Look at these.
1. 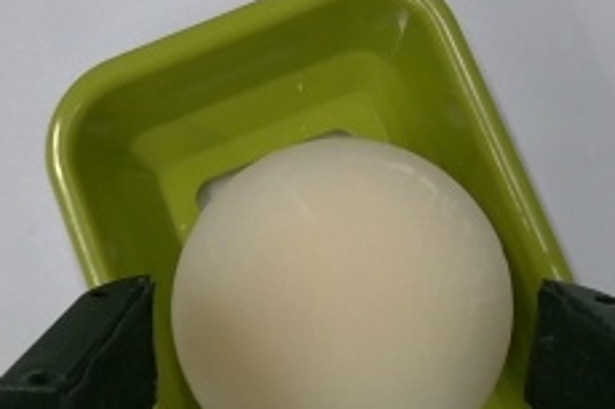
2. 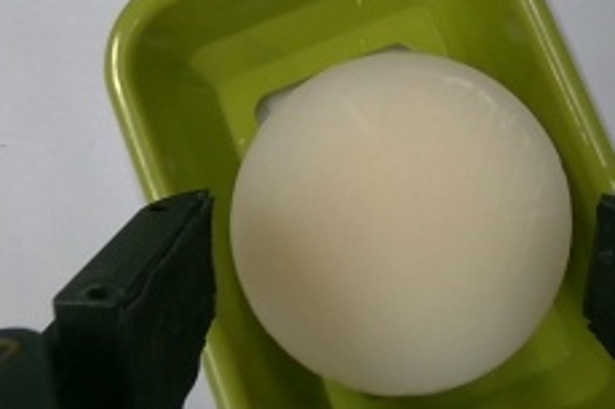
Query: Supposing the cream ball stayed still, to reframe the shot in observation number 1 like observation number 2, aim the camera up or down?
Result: Down
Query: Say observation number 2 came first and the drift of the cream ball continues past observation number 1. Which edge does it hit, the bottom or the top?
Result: The bottom
